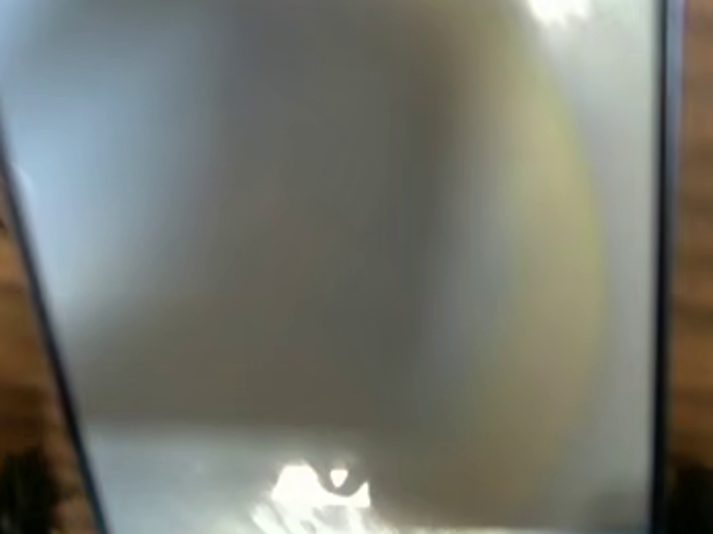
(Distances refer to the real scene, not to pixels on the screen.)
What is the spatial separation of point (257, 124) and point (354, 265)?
2.1cm

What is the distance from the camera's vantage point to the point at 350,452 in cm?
9.3

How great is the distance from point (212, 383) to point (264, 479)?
0.016 metres

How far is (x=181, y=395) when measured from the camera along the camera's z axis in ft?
0.300

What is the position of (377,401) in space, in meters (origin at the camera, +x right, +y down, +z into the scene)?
(0.003, 0.018, 0.091)

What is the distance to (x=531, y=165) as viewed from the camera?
0.082 meters

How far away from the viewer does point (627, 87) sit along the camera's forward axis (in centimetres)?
7.9

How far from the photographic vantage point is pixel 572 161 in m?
0.082

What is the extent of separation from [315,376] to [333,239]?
1.9 cm

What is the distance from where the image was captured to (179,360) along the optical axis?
9.0 centimetres

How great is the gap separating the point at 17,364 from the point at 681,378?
91 mm

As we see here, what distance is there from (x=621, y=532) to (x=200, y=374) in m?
0.065

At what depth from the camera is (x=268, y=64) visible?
79 millimetres

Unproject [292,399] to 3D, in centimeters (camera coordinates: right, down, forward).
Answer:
(-0.9, 1.8, 9.1)

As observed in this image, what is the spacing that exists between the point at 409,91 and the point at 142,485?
66mm

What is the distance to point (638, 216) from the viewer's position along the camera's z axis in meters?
0.084

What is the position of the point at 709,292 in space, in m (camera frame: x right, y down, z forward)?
(0.047, 0.003, 0.087)

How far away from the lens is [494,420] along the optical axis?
9.2 cm
